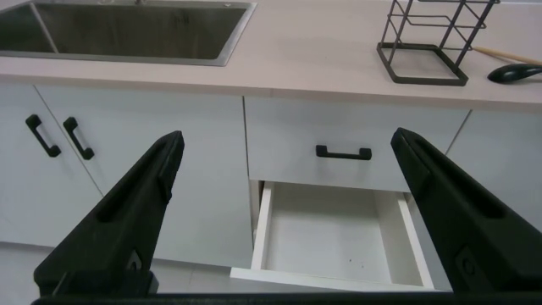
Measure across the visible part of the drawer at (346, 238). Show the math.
True span: about 31.8 cm
Edge pixels: (256, 232), (419, 244)
Apparent span = sqrt((419 - 256)^2 + (244 - 232)^2) = 163 px
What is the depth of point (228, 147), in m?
0.538
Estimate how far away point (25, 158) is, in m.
0.620
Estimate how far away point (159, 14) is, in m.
0.792
